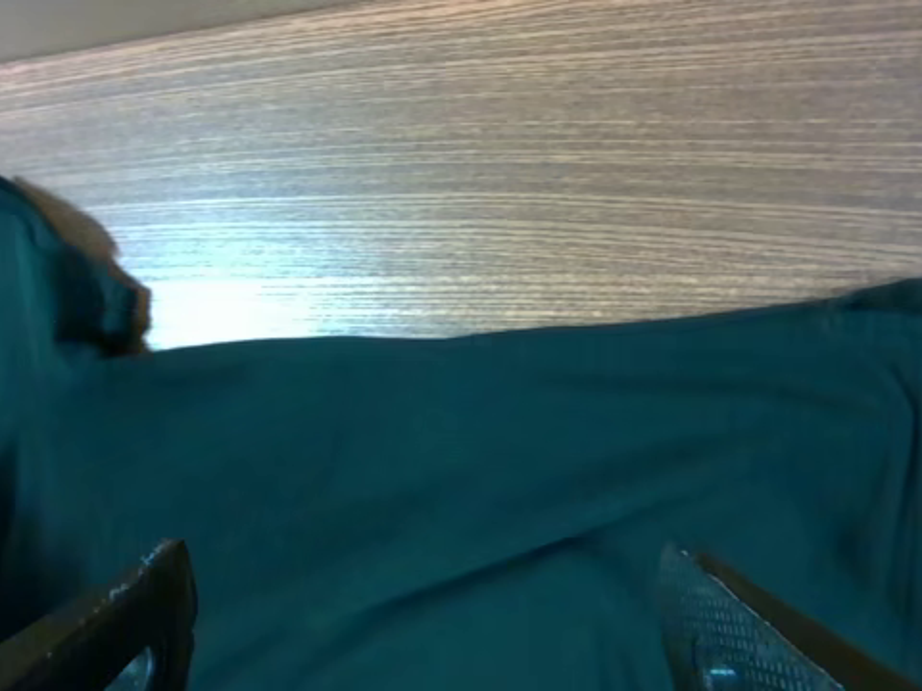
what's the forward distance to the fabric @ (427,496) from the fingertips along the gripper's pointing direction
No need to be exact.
15 centimetres in the pointing direction.
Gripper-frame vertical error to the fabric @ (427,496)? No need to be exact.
Go 10 centimetres down.
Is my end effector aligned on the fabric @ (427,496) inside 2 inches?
no
